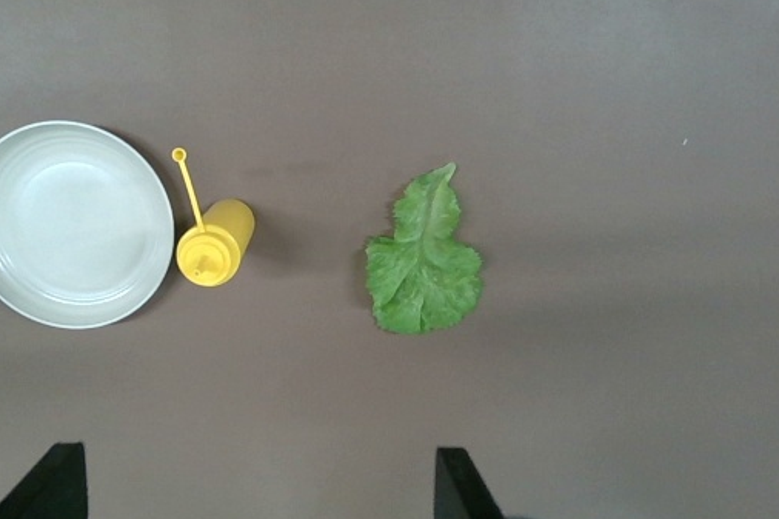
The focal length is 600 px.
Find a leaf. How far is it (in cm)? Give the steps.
Location: (422, 273)
Edges: (402, 197), (439, 329)
Span in pixels = √((439 − 402)² + (329 − 197)²) = 137 px
Real span ≈ 13.8 cm
Distance = focal length × real span / span in pixels = 600 × 13.8 / 137 = 60.4 cm
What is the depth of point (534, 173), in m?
0.57
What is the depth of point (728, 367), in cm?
61.5
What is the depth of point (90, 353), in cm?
61.0
